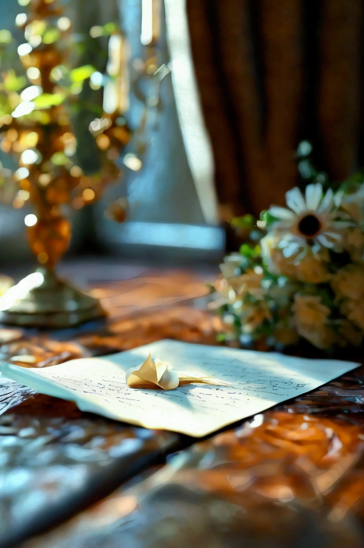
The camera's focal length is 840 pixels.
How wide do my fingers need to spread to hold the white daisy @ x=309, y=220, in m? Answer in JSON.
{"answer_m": 0.055}
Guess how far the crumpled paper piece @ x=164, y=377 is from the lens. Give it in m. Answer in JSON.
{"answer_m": 0.568}
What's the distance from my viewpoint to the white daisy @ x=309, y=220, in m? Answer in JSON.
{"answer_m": 0.697}
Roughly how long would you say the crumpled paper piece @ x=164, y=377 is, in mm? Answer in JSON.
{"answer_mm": 71}
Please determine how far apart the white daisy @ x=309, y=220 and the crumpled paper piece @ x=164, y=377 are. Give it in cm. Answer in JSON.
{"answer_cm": 20.9}
